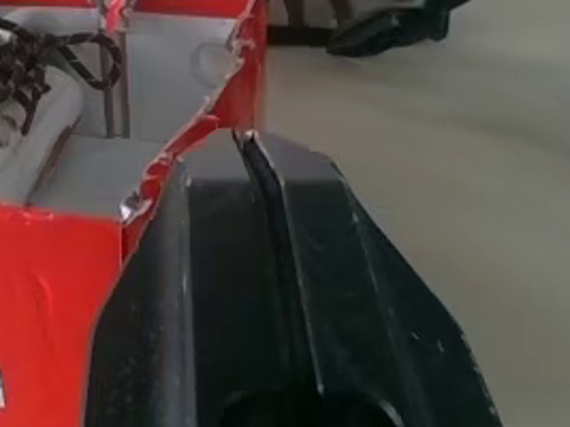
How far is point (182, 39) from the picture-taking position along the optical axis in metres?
0.345

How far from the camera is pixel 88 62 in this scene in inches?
13.55

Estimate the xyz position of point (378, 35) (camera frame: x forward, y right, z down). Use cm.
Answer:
(44.9, 5.0, -9.5)

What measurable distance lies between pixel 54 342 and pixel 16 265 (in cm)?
2.2

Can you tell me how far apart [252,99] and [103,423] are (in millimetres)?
262

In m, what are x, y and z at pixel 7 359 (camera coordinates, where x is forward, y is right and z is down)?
(0.207, -0.069, 0.037)

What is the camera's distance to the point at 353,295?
0.069 metres

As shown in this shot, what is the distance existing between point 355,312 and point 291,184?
0.016 metres

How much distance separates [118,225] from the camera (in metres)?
0.189

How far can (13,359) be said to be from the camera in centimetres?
20.7

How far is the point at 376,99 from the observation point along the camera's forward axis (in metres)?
0.421

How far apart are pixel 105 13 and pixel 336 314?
1.001 feet

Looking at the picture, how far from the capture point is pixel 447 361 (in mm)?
67

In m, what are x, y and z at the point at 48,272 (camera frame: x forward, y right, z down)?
(0.192, -0.055, 0.014)

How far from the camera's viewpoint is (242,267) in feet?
0.226

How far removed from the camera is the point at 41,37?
1.097 feet
